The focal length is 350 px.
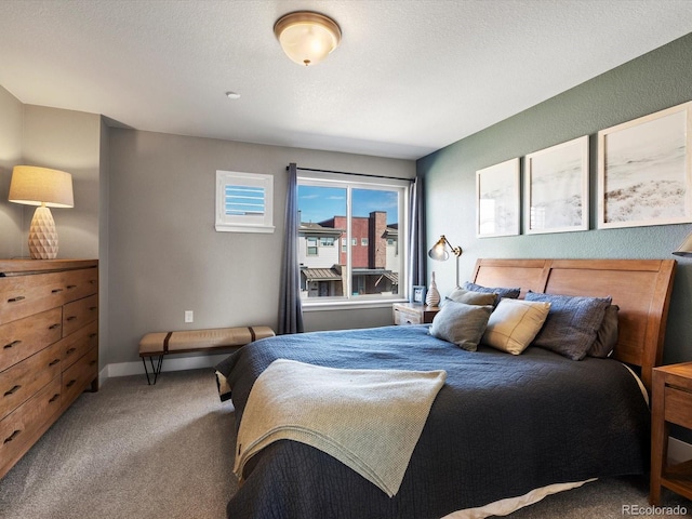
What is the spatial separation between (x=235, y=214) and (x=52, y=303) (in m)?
1.89

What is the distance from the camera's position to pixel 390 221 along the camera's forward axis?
4.72 m

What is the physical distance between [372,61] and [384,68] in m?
0.13

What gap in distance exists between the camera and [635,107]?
2.27 meters

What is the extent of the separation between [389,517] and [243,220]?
10.6 ft

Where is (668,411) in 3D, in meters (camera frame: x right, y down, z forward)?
(1.55, 0.73, 1.67)

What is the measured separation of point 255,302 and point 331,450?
286cm

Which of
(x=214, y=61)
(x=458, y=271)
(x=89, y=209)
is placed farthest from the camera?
(x=458, y=271)

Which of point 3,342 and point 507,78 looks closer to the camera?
point 3,342

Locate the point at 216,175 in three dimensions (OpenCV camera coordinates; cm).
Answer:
(-140, -91, 379)

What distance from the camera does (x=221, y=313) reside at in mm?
3807

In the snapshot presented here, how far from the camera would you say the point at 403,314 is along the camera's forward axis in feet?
12.7

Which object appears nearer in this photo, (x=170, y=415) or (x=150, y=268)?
(x=170, y=415)

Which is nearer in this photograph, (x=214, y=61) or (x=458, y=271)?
(x=214, y=61)

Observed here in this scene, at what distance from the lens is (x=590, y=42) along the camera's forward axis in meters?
2.09

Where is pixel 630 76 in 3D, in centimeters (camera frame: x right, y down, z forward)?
(187, -120, 229)

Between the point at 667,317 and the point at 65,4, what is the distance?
3.76 metres

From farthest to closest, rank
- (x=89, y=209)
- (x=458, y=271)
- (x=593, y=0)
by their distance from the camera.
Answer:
(x=458, y=271)
(x=89, y=209)
(x=593, y=0)

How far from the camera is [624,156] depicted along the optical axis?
7.59 feet

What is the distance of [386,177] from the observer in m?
4.50

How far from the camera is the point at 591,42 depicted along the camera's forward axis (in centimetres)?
209

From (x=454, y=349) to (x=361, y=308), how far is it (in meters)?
2.17

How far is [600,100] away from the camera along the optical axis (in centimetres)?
246
